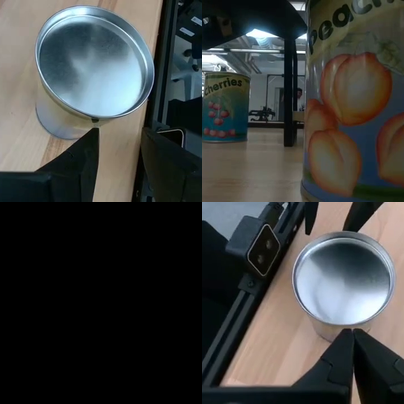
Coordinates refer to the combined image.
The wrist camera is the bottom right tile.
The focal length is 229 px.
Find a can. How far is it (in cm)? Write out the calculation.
Location: (343, 282)
Edges: (302, 308), (384, 249)
Span in the image = √((384 − 302)² + (308 − 249)²) = 101 px
Physical span ≈ 6.9 cm
Depth = focal length × physical span ÷ span in the image = 229 × 6.9 ÷ 101 = 15.6 cm
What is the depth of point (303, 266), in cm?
15.4
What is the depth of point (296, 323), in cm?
24.2
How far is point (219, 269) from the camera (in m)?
0.51
